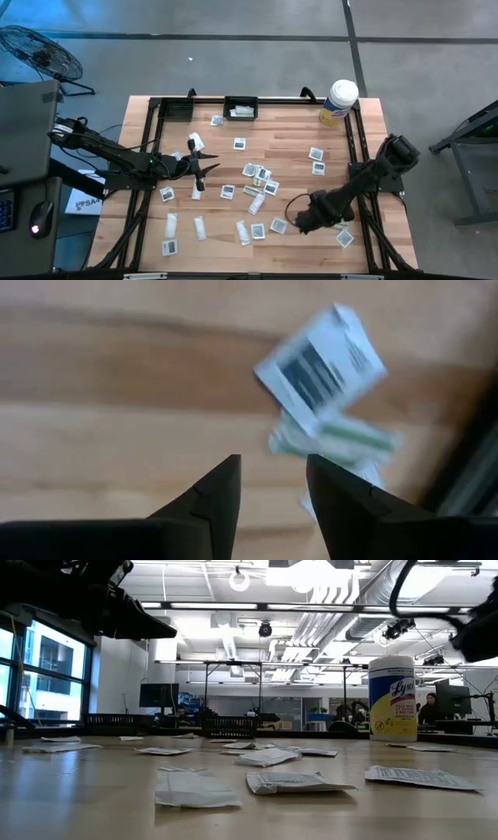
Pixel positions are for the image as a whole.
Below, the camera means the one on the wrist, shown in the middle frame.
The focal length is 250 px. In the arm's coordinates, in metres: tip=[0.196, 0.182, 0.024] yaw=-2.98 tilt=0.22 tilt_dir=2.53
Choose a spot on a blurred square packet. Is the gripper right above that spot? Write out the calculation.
Blurred square packet: at (319, 365)
Going straight down, the gripper lands at: (262, 421)
Offset right in the image: about 0.030 m
Offset up in the image: about 0.030 m
Image right, in the arm's axes = (cos(yaw), sin(yaw)) = (cos(-2.98), sin(-2.98)) = (-0.987, -0.161)
Image up, in the arm's axes = (-sin(yaw), cos(yaw)) = (0.161, -0.987)
Move = offset right * image right + offset up * image up = 0.030 * (-0.987, -0.161) + 0.030 * (0.161, -0.987) = (-0.025, -0.034) m
Goal = tip + move = (0.196, 0.182) + (-0.025, -0.034) = (0.171, 0.148) m
Length of the move = sqrt((-0.025)^2 + (-0.034)^2) = 0.042 m
Lined up (within 0.02 m)? 0.042 >= 0.02, so no
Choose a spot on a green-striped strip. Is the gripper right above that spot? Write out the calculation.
Green-striped strip: at (335, 438)
Going straight down, the gripper lands at: (262, 421)
Offset right in the image: about 0.047 m
Offset up in the image: about -0.018 m
Image right, in the arm's axes = (cos(yaw), sin(yaw)) = (cos(-2.98), sin(-2.98)) = (-0.987, -0.161)
Image up, in the arm's axes = (-sin(yaw), cos(yaw)) = (0.161, -0.987)
Move = offset right * image right + offset up * image up = 0.047 * (-0.987, -0.161) + (-0.018) * (0.161, -0.987) = (-0.049, 0.010) m
Goal = tip + move = (0.196, 0.182) + (-0.049, 0.010) = (0.147, 0.192) m
Length of the move = sqrt((-0.049)^2 + 0.010^2) = 0.050 m
Lined up (within 0.02 m)? 0.050 >= 0.02, so no
